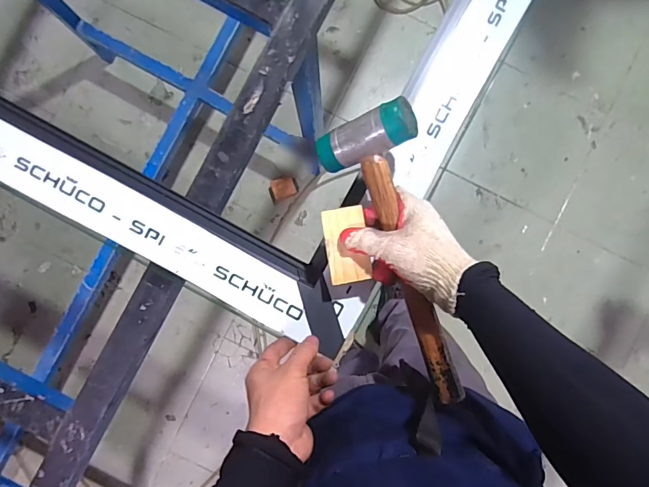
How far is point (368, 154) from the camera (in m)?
0.424
